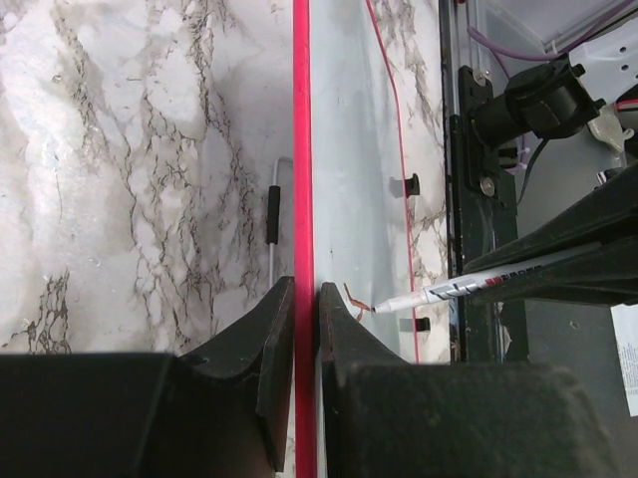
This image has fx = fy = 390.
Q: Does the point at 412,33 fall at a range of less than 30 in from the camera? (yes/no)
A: yes
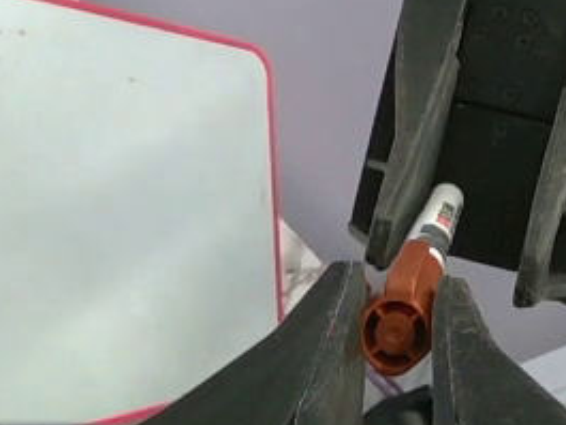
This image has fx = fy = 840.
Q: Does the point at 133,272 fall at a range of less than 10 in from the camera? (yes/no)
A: no
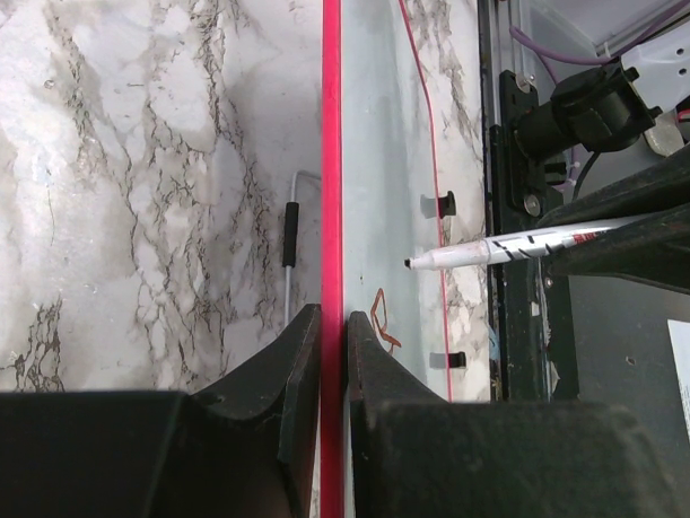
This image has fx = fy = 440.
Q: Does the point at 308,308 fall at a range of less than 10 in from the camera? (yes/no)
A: yes
